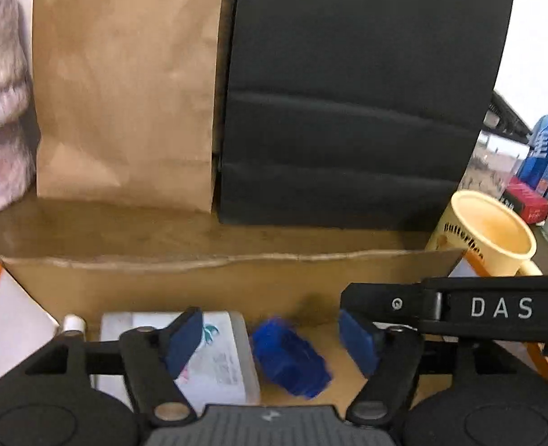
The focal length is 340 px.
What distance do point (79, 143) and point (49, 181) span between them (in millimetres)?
61

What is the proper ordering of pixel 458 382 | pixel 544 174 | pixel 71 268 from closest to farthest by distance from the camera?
pixel 458 382
pixel 71 268
pixel 544 174

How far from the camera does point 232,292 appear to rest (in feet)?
0.666

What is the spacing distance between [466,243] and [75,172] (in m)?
0.375

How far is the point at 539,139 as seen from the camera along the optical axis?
0.419 m

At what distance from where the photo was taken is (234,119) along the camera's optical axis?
267 millimetres

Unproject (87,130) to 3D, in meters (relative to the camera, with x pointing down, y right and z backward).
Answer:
(-0.092, -0.183, -0.288)

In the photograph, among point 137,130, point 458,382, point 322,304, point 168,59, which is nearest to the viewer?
point 458,382

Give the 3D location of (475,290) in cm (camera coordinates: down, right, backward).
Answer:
(2.1, 6.2, -8.9)

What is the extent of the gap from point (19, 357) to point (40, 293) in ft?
0.150

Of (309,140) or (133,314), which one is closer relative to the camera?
(133,314)

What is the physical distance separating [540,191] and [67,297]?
63.7cm

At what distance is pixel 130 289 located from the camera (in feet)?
0.612

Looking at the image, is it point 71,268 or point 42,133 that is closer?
point 71,268

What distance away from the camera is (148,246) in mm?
284

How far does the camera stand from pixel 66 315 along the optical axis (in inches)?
7.43

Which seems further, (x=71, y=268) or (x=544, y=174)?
(x=544, y=174)

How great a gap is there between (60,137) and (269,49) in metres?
0.232

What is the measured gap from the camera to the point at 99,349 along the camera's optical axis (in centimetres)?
8.6

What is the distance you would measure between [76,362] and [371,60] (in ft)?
0.906

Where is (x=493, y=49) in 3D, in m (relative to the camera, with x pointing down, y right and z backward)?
(-0.164, 0.207, -0.237)

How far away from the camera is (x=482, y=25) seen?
0.224 m

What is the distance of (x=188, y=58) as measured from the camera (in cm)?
26.1
